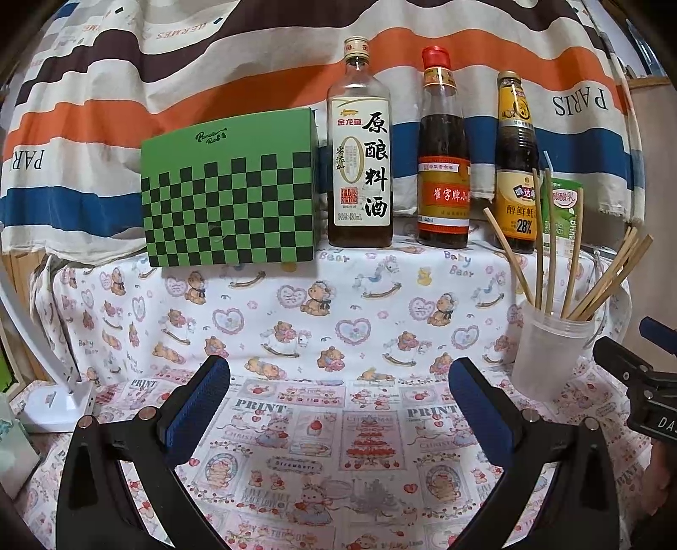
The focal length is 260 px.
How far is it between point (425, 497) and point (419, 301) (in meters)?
0.186

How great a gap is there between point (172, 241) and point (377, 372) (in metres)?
0.261

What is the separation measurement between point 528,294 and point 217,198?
32.5 centimetres

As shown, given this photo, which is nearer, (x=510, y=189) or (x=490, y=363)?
(x=510, y=189)

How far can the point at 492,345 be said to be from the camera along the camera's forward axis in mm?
278

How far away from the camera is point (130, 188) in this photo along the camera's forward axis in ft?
0.797

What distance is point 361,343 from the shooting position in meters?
0.273

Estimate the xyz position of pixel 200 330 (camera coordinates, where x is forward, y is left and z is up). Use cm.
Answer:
(26.3, 15.5, -5.4)

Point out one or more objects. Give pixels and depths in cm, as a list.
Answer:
- chopsticks [551, 253]: 17.3 cm
- green checkered box [230, 190]: 19.8 cm
- cup [548, 351]: 19.4 cm

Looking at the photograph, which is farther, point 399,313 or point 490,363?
point 490,363

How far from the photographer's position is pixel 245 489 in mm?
141

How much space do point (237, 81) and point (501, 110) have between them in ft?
1.087

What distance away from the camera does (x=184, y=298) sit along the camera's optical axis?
0.827 ft

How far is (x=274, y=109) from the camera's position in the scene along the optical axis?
0.298 metres

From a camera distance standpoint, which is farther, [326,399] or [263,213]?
[326,399]

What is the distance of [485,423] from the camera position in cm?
7.1

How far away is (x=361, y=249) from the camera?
265 mm

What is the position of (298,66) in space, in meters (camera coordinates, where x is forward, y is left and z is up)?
(0.257, 0.051, 0.291)
